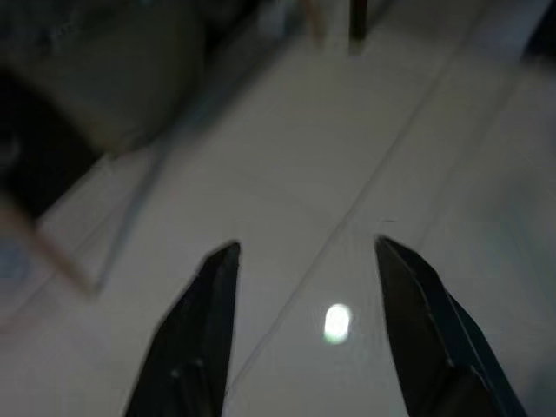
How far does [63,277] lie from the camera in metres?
0.830

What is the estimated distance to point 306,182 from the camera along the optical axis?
89.9 centimetres

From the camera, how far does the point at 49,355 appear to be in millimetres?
787

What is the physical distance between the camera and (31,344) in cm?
80.1

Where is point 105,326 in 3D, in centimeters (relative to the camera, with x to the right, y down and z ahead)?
(-39.9, 27.5, 78.8)

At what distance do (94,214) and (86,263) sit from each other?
0.448 ft

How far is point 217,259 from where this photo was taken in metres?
0.100

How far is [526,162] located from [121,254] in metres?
1.009

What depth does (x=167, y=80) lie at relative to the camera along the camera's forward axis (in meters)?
0.941

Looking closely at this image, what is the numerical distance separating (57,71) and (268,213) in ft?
2.016

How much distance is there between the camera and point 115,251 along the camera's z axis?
0.855 meters

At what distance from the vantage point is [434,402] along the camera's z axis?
0.071m

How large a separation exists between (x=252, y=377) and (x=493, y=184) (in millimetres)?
697

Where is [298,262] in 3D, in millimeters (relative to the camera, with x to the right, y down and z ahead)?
(36, 132, 798)

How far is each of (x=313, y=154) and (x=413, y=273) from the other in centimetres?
87.4

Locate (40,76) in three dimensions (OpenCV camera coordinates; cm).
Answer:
(-61.5, -32.3, 88.9)

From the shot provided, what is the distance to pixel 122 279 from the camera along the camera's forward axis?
2.694 feet

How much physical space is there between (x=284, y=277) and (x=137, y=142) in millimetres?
606
